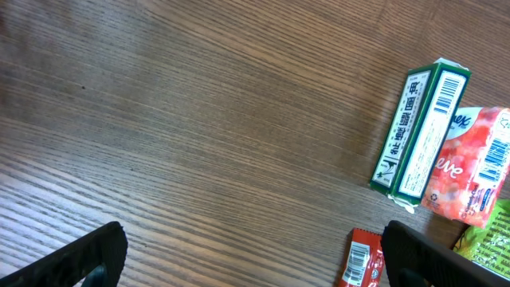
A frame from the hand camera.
How far are the gripper fingertips from the green box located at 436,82? Give it in inches. approximately 6.2 inches
How far are the gripper fingertips from the red sachet located at 365,260? Give it in inches. approximately 5.9 inches
